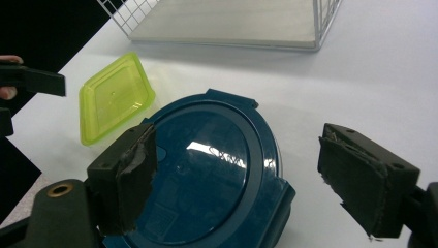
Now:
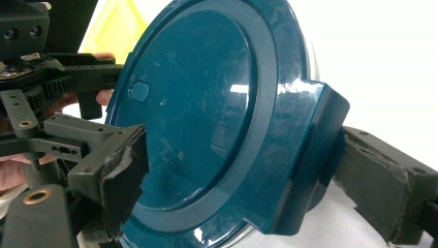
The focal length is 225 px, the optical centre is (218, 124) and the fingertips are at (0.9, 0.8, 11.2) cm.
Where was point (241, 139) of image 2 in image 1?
[239, 200]
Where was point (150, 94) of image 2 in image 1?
[167, 157]
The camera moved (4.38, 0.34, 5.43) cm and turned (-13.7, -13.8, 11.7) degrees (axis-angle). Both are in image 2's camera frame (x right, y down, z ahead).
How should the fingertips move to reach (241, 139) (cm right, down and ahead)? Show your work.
Match in image 1: (239, 200)
Lens distortion: small
Without the rotation = (239, 200) rotated by (13.7, 13.8, -11.7) degrees = (304, 135)
Parallax in x = 304 − 241 = 63 px
Pixels from centre = 304 − 218 = 86 px
Depth = (focal length × move right − pixels from centre × move ahead) ÷ parallax = (225 × 4.38 − 86 × 5.43) ÷ 63 = (985.5 − 466.98) ÷ 63 = 518.52 ÷ 63 = 8.2 cm
Right of the camera = (x − centre x) × depth ÷ focal length = (241 − 218) × 8.2 ÷ 225 = 0.8 cm
Down from the camera = (y − centre y) × depth ÷ focal length = (139 − 124) × 8.2 ÷ 225 = 0.5 cm
Offset = (right, down, depth) − fingertips = (0.8, 0.5, 8.2) − (0.9, 0.8, 11.2) = (-0.1, -0.3, -3.0) cm
If I closed now, would that point be between the fingertips? maybe
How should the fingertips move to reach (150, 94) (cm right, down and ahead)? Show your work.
Match in image 1: (167, 157)
Lens distortion: small
Without the rotation = (167, 157) rotated by (13.7, 13.8, -11.7) degrees = (224, 107)
Parallax in x = 224 − 150 = 74 px
Pixels from centre = 224 − 218 = 6 px
Depth = (focal length × move right − pixels from centre × move ahead) ÷ parallax = (225 × 4.38 − 6 × 5.43) ÷ 74 = (985.5 − 32.58) ÷ 74 = 952.92 ÷ 74 = 12.9 cm
Right of the camera = (x − centre x) × depth ÷ focal length = (150 − 218) × 12.9 ÷ 225 = -3.9 cm
Down from the camera = (y − centre y) × depth ÷ focal length = (94 − 124) × 12.9 ÷ 225 = -1.7 cm
Offset = (right, down, depth) − fingertips = (-3.9, -1.7, 12.9) − (0.9, 0.8, 11.2) = (-4.8, -2.5, 1.7) cm
If I closed now, would that point be between the fingertips? no
